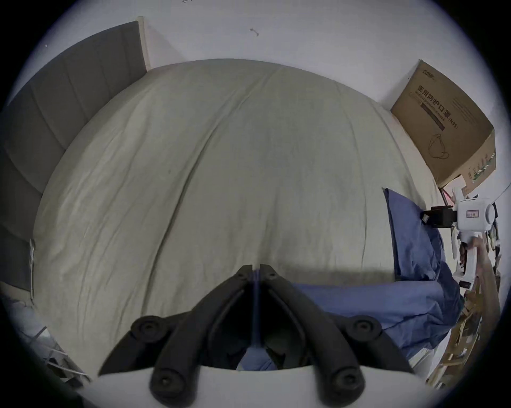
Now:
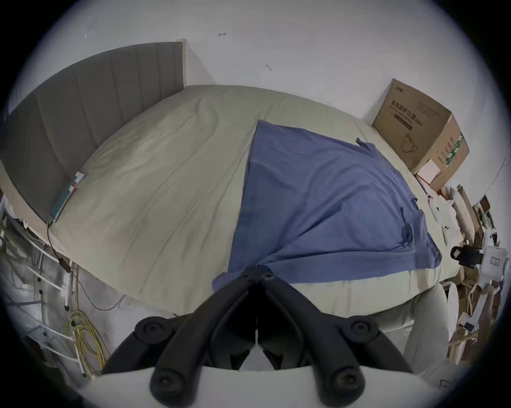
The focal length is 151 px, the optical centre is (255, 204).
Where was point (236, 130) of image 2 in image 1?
[164, 162]
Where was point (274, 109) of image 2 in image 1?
[254, 92]
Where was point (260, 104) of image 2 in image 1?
[232, 84]
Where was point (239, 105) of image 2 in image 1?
[195, 92]
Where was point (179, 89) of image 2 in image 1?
[137, 77]
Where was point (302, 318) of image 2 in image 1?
on the gripper
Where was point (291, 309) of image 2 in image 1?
on the gripper
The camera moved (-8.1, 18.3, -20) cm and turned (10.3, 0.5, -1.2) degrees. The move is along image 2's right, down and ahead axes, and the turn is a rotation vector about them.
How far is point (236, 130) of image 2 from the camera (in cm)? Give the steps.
In image 1: (164, 162)
Lens distortion: too large to triangulate
Depth: about 39.9 cm
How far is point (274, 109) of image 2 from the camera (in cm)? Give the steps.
In image 1: (254, 92)
Lens distortion: too large to triangulate
Depth: about 56.2 cm
